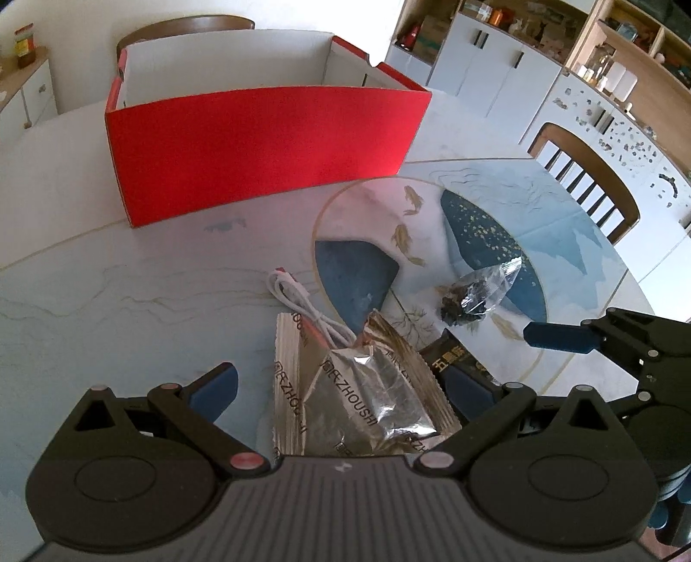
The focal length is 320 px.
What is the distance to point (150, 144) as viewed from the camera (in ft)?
0.57

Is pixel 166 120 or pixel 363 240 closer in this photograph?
pixel 166 120

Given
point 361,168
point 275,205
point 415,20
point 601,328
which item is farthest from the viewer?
point 415,20

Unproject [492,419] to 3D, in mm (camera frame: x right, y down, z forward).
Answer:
(39, 34, 72)

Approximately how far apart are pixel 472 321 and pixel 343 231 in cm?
13.2

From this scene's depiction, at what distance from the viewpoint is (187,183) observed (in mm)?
220

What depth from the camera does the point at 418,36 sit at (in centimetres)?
211.2

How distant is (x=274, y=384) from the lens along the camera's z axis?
17.1 centimetres

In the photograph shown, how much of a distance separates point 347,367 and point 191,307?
0.12 m

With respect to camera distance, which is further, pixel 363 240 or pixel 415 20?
pixel 415 20

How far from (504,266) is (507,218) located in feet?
0.57

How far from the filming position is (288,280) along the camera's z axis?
0.21 meters

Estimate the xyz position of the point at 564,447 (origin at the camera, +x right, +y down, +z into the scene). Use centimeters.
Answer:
(5.0, 3.6, 5.3)

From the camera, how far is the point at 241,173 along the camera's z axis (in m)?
0.24

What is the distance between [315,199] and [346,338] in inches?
5.48

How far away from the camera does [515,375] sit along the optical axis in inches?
9.11

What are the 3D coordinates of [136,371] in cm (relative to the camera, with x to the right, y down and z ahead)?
(-12.8, 5.1, 16.7)

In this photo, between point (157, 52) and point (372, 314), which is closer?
point (372, 314)

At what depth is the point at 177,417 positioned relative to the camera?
0.239 feet

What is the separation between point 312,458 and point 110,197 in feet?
0.98

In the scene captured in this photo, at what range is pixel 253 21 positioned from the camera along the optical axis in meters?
0.74

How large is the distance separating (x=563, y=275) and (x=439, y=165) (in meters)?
0.21

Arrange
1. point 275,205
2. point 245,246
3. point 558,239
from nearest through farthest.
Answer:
point 245,246 < point 275,205 < point 558,239
